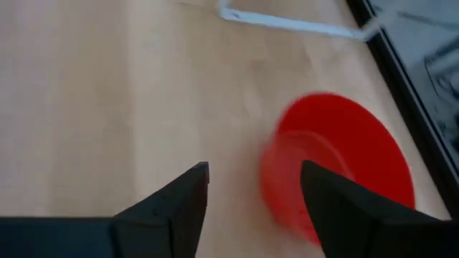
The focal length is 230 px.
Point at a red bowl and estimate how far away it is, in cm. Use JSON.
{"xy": [330, 133], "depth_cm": 21.2}
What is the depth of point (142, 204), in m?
0.065
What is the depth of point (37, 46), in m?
0.165
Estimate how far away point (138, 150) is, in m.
0.160
